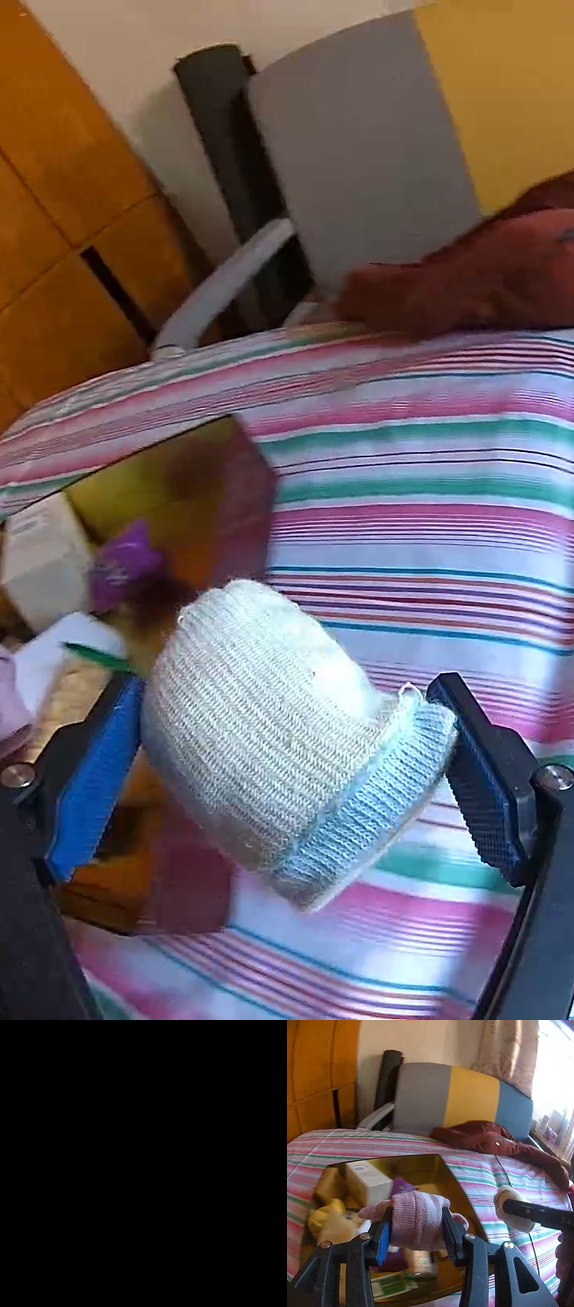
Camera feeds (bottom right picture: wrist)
Please identify which of the dark red jacket at column 493, row 1141 and the rolled pink striped sock at column 417, row 1219 is nearest the camera. Use a full sentence.
Answer: The nearer to the camera, of the dark red jacket at column 493, row 1141 and the rolled pink striped sock at column 417, row 1219, is the rolled pink striped sock.
How far off is the white sock at column 519, row 1224 from whoever took this picture? A rough figure will do. Use a full sentence.
Answer: The white sock at column 519, row 1224 lies at roughly 15cm from the camera.
how far is it the rolled pink striped sock at column 417, row 1219 to the white sock at column 519, row 1224
A rough figure will do. Use a full sentence.
Answer: The estimated distance from the white sock at column 519, row 1224 to the rolled pink striped sock at column 417, row 1219 is 16cm.
Distance of point column 356, row 1136 from the lens? A rough figure will do. Use a full sentence.
Answer: The camera's distance to point column 356, row 1136 comes out to 45cm.
Is the white carton at column 369, row 1179 further away from the camera than the open box at column 449, row 1174? (yes/no)
Answer: no
how far the dark red jacket at column 493, row 1141 from the white carton at column 369, row 1179
A rough figure will do. Use a full sentence.
Answer: A straight line from the dark red jacket at column 493, row 1141 to the white carton at column 369, row 1179 would be 41cm long.
